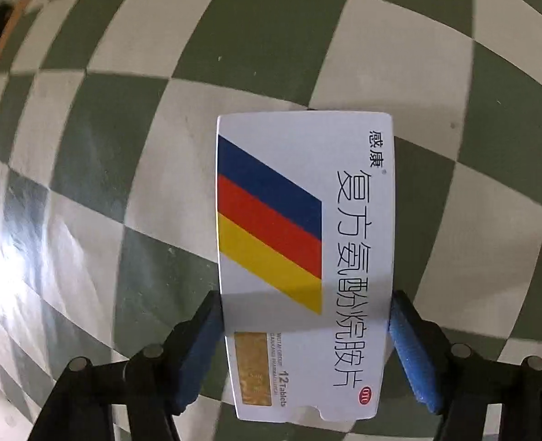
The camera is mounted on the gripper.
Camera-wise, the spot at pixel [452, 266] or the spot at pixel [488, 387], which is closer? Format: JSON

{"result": "spot at pixel [488, 387]"}

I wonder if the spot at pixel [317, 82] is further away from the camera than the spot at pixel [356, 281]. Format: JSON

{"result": true}

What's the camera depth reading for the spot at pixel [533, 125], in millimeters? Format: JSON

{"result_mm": 111}

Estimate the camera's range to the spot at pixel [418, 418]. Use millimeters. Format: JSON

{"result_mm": 135}

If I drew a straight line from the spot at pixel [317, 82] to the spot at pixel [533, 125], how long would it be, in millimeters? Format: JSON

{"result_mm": 144}

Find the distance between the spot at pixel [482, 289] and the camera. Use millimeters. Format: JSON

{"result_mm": 124}

